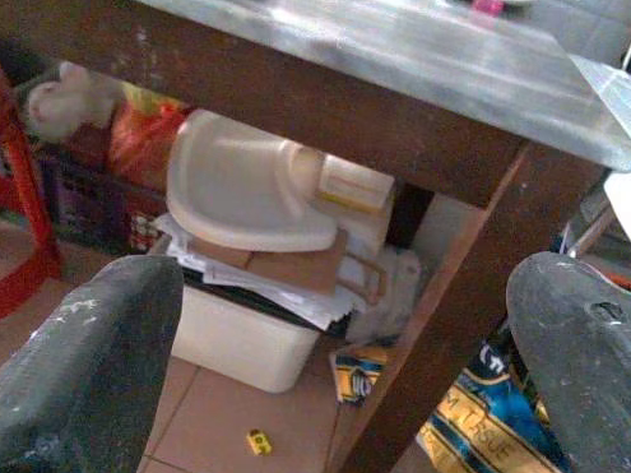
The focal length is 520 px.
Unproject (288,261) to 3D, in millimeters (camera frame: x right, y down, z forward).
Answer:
(-46, 44, 891)

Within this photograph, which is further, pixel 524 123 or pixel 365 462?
pixel 365 462

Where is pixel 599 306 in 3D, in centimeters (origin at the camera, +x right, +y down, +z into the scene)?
(4.2, 1.0, 7.6)

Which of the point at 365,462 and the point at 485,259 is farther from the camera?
the point at 365,462

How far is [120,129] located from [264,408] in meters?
0.621

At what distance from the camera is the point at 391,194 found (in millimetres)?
1045

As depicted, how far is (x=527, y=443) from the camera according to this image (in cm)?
72.4

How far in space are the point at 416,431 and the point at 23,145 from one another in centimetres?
75.6

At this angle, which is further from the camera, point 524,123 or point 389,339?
point 389,339

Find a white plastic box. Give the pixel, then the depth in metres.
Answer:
(239, 330), 0.893 metres

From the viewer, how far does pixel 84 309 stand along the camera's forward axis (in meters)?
0.072

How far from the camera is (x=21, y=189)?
0.899m

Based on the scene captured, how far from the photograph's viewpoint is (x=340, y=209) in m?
1.012

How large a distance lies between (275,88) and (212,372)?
692mm

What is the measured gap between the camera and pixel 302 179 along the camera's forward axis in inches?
40.40

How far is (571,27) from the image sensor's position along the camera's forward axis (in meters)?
0.958

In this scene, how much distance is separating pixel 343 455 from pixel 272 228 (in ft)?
1.269

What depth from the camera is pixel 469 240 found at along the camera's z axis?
1.521 feet
